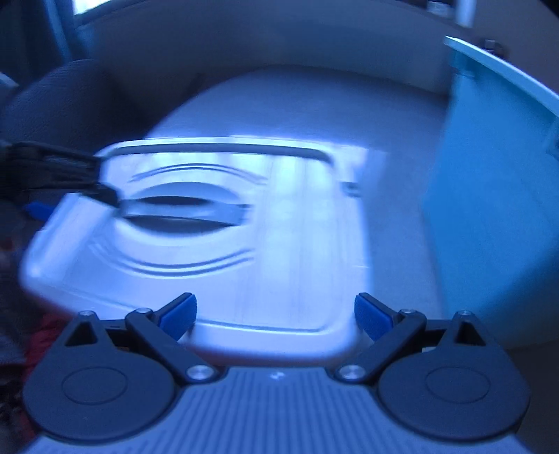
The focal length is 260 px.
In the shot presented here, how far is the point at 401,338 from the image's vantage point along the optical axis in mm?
68

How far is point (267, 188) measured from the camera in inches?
8.58

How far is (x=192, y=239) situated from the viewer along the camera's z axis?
18.0 centimetres

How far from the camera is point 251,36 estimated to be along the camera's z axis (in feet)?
1.771

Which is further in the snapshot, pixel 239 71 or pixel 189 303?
pixel 239 71

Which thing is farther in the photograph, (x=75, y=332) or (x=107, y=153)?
(x=107, y=153)

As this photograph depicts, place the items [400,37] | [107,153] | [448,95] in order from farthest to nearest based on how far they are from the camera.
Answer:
[448,95] > [400,37] > [107,153]

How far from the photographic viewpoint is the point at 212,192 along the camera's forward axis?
0.694ft

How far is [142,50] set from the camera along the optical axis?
0.560m

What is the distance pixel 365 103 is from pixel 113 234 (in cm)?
44.6

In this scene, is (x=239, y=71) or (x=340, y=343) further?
(x=239, y=71)

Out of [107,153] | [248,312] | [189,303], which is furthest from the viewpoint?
[107,153]

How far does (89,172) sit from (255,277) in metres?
0.170

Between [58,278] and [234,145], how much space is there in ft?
0.753

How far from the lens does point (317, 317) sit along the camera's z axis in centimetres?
14.0

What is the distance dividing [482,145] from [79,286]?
0.963 feet

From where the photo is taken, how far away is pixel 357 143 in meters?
0.316

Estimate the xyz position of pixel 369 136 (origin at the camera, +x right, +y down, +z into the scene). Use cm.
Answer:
(12.9, -13.7, 33.2)

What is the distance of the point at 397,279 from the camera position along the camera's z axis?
0.197 meters

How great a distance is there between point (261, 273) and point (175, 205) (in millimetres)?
93

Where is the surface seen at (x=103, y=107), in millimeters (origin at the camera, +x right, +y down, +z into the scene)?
(-479, -349, 535)

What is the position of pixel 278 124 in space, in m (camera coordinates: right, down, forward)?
(0.001, -0.150, 0.335)

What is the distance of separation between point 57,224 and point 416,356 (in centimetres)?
28.8
